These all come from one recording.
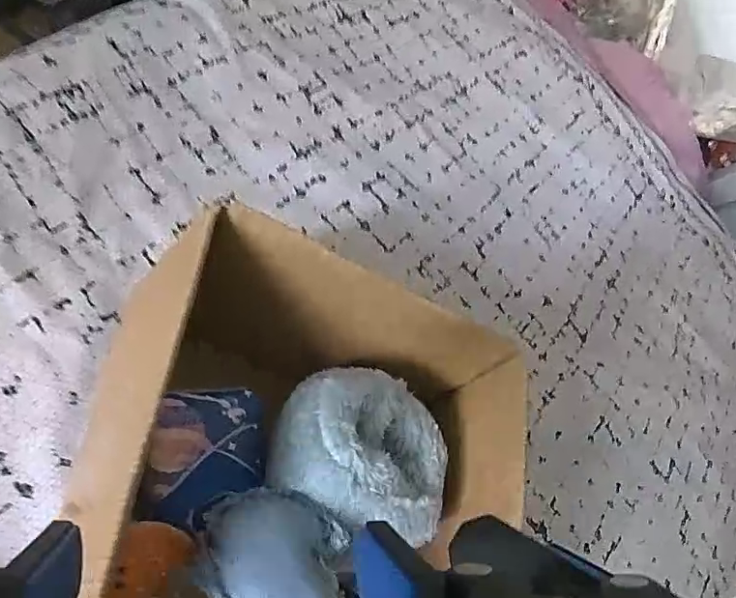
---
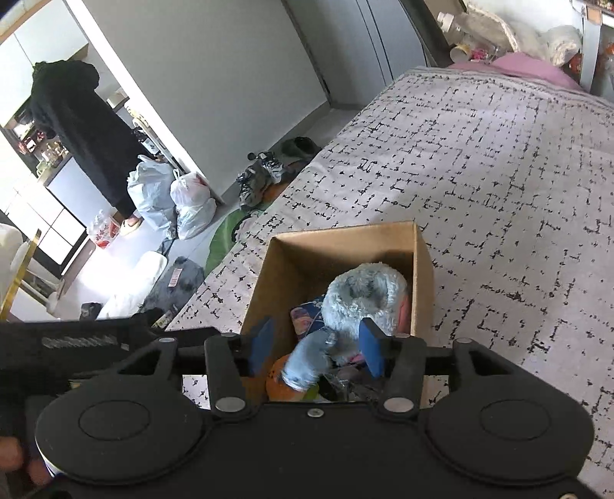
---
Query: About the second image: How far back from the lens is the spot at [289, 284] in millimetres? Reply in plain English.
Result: 326 mm, roughly.
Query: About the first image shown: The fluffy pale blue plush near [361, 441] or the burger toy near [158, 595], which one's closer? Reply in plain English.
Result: Closer: the burger toy
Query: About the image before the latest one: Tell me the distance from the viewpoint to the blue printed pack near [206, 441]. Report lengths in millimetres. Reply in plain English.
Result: 282 mm, roughly.
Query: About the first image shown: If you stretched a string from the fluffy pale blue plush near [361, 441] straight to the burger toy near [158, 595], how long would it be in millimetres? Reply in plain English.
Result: Around 99 mm.
